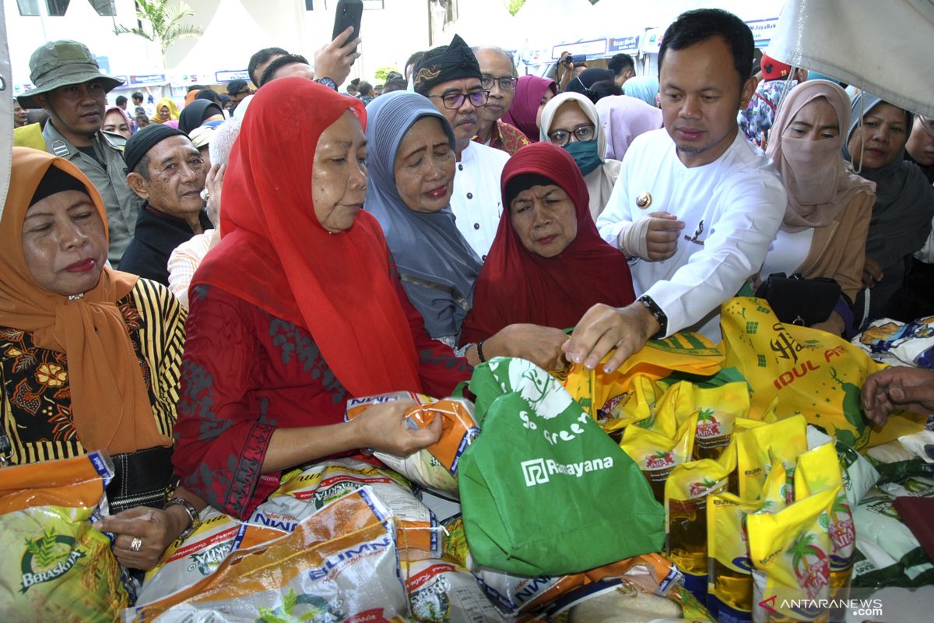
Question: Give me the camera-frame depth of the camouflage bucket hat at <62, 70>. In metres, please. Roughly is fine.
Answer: 2.7

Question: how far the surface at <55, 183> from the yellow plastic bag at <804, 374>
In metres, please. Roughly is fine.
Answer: 1.3

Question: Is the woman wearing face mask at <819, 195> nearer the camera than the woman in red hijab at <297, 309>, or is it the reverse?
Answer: woman in red hijab

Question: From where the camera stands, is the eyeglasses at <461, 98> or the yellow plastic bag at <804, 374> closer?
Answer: yellow plastic bag

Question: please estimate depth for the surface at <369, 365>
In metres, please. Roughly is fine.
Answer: 1.4

